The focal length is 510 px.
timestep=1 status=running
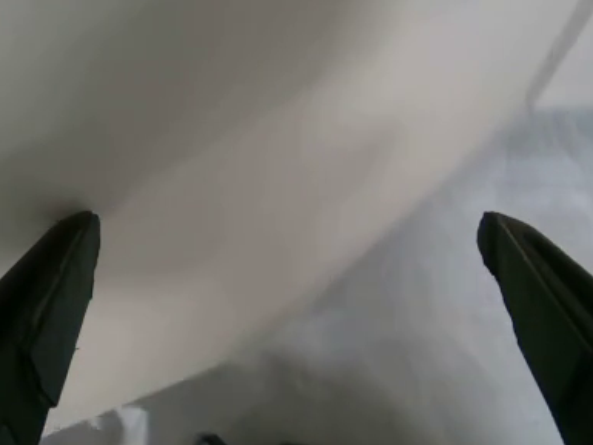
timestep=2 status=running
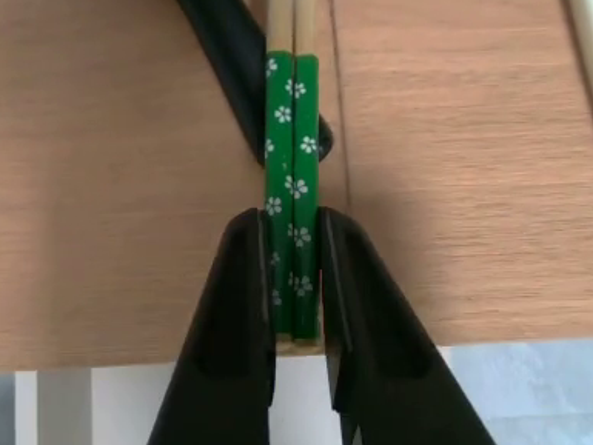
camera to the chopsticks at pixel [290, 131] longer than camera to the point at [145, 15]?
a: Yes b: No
b
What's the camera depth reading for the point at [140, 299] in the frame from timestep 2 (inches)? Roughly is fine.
6 inches
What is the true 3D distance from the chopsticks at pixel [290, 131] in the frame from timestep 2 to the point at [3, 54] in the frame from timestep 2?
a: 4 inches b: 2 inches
a
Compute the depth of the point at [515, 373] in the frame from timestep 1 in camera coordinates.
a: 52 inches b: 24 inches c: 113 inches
b
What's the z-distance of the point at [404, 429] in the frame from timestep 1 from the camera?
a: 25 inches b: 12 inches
a
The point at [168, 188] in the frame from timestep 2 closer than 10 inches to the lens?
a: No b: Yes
b
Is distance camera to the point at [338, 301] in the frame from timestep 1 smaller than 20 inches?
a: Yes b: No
b
